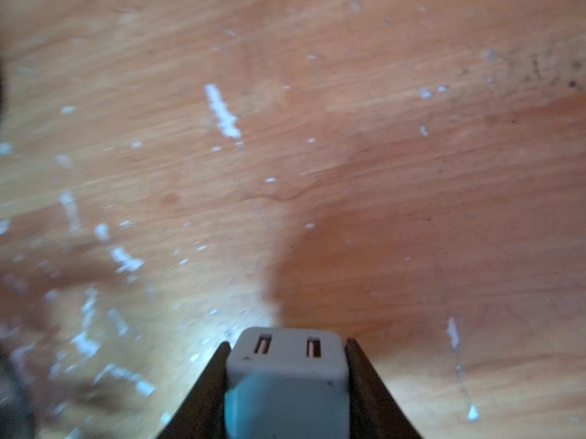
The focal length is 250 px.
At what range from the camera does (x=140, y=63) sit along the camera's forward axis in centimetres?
12.5

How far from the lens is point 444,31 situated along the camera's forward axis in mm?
100

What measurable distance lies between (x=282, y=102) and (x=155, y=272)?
0.344 ft

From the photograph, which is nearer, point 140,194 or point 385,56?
point 385,56

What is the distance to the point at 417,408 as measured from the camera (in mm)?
113

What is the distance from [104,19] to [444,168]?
0.183 m

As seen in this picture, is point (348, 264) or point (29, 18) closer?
point (348, 264)

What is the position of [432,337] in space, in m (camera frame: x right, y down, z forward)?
(0.061, 0.048, 0.110)

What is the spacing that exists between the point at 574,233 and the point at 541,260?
0.015 m

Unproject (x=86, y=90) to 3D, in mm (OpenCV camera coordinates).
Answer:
(-113, -66, 131)

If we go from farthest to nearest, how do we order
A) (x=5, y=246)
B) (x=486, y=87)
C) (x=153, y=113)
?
(x=5, y=246)
(x=153, y=113)
(x=486, y=87)

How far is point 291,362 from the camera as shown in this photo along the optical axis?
0.076 m

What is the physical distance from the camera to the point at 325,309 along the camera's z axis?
11.7cm

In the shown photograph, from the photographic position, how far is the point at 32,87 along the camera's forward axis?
13.7cm

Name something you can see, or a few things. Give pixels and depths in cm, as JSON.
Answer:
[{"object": "wooden table", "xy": [439, 171], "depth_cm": 10.4}, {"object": "teal cube adapter", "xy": [288, 404], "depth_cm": 7.2}]

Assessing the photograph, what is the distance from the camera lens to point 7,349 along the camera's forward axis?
15.3 cm

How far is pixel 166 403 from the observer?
0.136m

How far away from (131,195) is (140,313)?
0.060 meters
